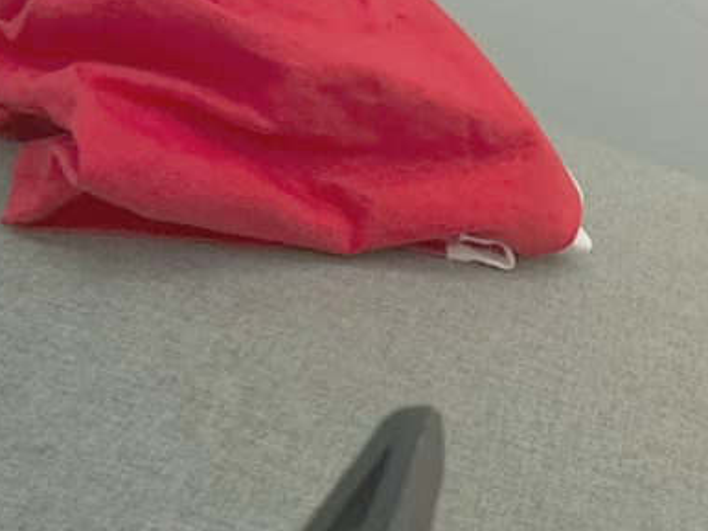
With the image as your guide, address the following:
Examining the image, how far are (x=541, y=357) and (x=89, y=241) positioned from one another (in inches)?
5.21

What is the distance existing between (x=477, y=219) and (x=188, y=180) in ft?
0.27

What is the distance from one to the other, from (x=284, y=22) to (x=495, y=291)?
0.10m

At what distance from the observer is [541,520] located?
212 millimetres

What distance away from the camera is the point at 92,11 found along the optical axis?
254mm

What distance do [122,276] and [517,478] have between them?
122 millimetres

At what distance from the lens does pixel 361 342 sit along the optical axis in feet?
0.85

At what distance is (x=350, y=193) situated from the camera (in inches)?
10.90

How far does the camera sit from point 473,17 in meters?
0.73

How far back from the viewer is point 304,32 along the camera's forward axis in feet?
0.86

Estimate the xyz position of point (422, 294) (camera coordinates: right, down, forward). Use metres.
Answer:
(0.021, 0.009, 0.281)

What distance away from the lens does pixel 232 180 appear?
263 mm

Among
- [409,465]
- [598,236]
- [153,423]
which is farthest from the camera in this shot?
[598,236]

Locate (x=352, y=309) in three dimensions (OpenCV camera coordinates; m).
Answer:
(0.000, 0.013, 0.272)

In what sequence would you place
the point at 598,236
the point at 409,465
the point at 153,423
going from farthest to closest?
the point at 598,236
the point at 153,423
the point at 409,465

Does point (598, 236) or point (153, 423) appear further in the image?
point (598, 236)

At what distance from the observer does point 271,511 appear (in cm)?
20.8

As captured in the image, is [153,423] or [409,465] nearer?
[409,465]

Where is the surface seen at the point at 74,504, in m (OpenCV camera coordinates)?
(-0.058, 0.051, 0.206)

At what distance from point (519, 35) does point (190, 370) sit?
0.55 meters

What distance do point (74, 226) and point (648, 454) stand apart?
175 mm

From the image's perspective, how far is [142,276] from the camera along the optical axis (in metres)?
0.27

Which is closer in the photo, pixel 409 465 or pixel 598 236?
pixel 409 465
